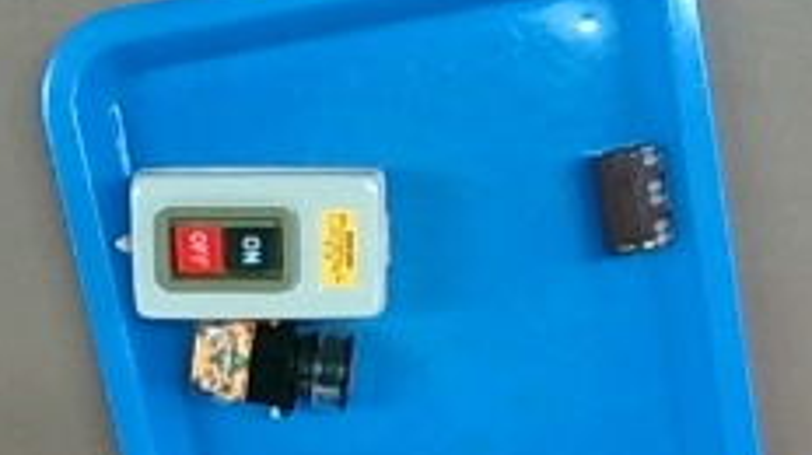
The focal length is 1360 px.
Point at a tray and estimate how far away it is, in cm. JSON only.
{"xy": [544, 446], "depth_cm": 60.7}
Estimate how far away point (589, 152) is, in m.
0.579
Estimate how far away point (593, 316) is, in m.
0.594
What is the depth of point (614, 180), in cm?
56.0
